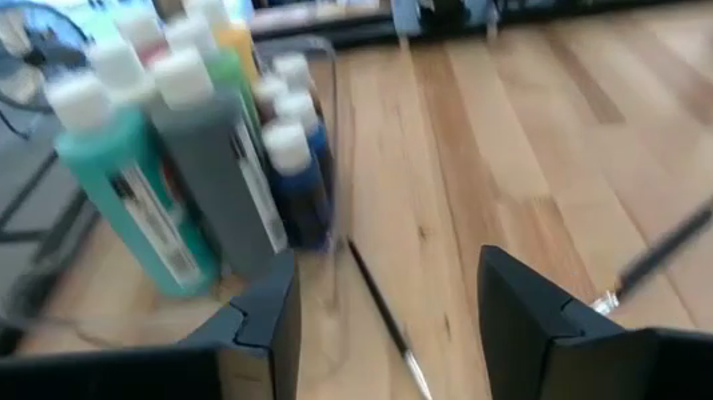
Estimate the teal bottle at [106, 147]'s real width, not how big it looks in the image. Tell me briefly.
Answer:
The teal bottle at [106, 147] is roughly 46 millimeters across.
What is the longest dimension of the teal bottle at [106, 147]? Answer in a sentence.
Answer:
Based on the photo, the length of the teal bottle at [106, 147] is estimated at 165 millimeters.
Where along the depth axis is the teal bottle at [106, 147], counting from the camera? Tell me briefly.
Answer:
The teal bottle at [106, 147] sits 227 millimeters from the camera.
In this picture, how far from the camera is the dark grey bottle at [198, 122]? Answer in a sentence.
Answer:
The dark grey bottle at [198, 122] has a depth from the camera of 228 millimeters.
